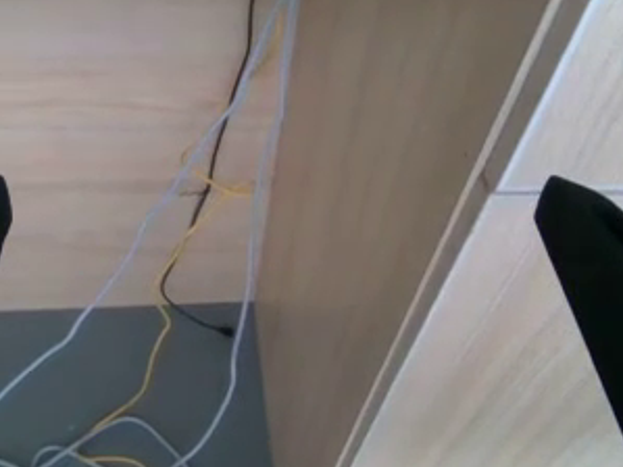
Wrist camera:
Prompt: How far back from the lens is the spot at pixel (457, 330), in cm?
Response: Approx. 49.9cm

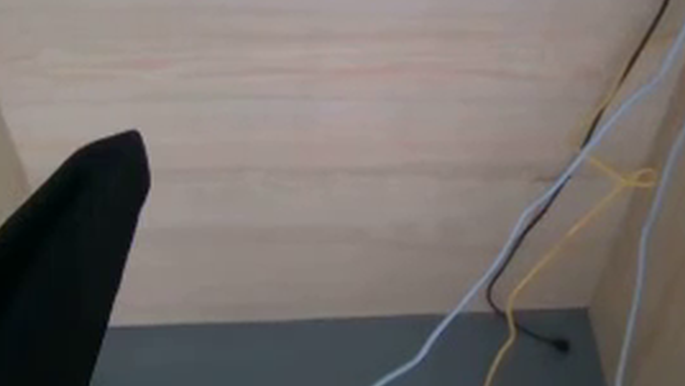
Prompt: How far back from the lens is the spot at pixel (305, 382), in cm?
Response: Approx. 119.7cm

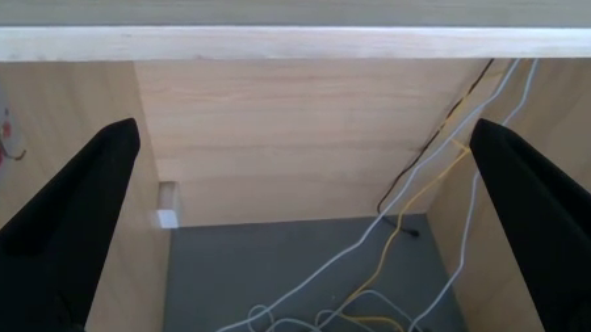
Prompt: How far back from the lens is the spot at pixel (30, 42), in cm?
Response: Approx. 17.1cm

